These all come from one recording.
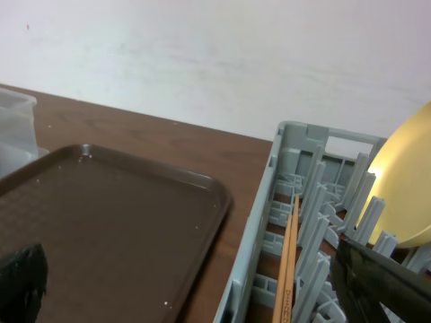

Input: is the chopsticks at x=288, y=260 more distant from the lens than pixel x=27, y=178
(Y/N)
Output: N
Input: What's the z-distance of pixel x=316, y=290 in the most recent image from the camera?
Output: Depth: 0.228 meters.
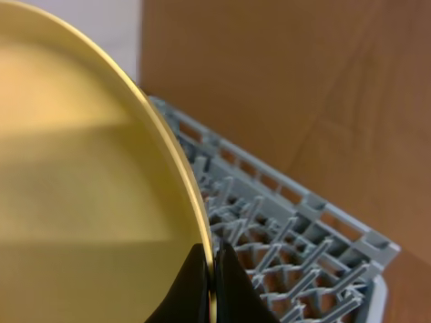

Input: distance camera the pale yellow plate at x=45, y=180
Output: Its depth is about 0.138 meters.
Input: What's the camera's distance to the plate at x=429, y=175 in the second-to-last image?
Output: It's roughly 0.340 meters from the lens.
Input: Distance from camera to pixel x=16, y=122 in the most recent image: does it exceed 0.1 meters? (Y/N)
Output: Y
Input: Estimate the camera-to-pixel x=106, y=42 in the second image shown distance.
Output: It's roughly 0.549 meters from the lens.
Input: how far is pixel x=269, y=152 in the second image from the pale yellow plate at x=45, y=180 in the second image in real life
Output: It comes to 0.486 meters.
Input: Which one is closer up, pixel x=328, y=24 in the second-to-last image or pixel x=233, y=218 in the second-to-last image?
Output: Pixel x=233, y=218 in the second-to-last image is nearer.
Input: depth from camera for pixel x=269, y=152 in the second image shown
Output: Close to 0.586 meters.
